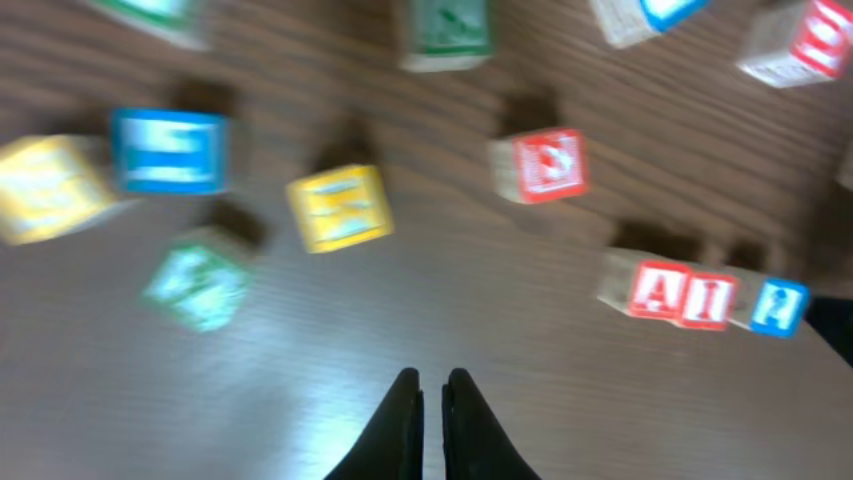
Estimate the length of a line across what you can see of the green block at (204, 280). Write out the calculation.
Physical size ≈ 3.5 cm
Opposite edges: (179, 320), (226, 245)
Size in pixels = √((226 - 179)² + (320 - 245)²) = 89 px
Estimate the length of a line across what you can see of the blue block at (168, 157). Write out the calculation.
Physical size ≈ 3.0 cm
Opposite edges: (168, 192), (170, 111)
Size in pixels = √((170 - 168)² + (192 - 111)²) = 81 px
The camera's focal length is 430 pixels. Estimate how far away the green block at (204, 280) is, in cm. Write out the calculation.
Depth = focal length × physical size / size in pixels = 430 × 3.5 / 89 = 16.9 cm
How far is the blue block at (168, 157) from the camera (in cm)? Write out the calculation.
Depth = focal length × physical size / size in pixels = 430 × 3.0 / 81 = 15.9 cm
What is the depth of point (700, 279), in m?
0.219
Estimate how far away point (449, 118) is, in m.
0.208
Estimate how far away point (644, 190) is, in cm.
23.6
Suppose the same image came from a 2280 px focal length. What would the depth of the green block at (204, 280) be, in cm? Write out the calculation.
Depth = focal length × physical size / size in pixels = 2280 × 3.5 / 89 = 89.7 cm
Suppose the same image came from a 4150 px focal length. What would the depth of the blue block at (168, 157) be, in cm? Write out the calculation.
Depth = focal length × physical size / size in pixels = 4150 × 3.0 / 81 = 153.7 cm
